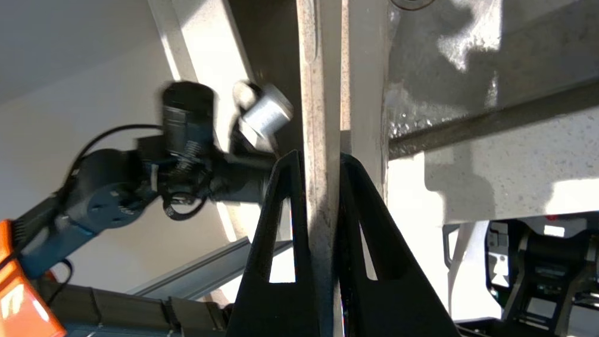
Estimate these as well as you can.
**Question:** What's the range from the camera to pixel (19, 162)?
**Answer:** 0.612 metres.

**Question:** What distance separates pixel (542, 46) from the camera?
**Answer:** 0.560 metres.

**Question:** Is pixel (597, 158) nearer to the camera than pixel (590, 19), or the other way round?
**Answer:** Pixel (597, 158).

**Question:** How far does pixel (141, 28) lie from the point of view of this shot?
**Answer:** 0.769 metres.

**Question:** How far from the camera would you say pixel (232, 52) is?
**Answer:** 0.723 metres.

